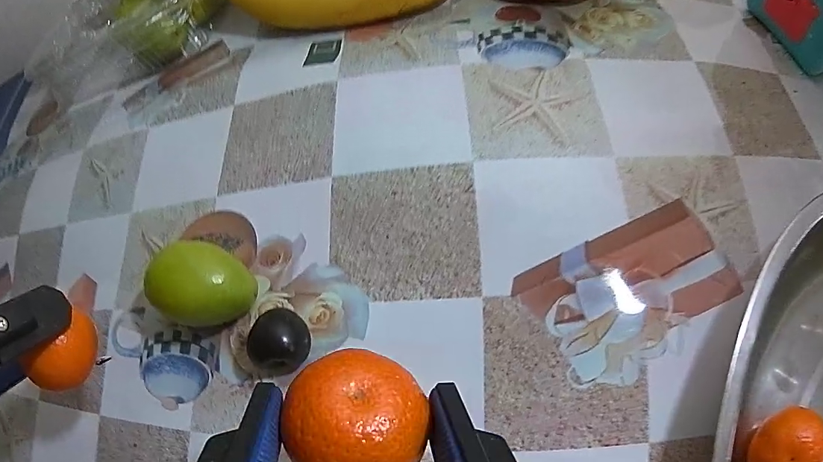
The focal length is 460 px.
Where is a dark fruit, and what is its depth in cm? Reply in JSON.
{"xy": [276, 346], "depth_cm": 17.9}
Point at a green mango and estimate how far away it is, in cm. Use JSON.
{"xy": [197, 282], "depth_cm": 18.7}
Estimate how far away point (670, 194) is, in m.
0.162
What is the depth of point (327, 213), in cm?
21.1
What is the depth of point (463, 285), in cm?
18.1
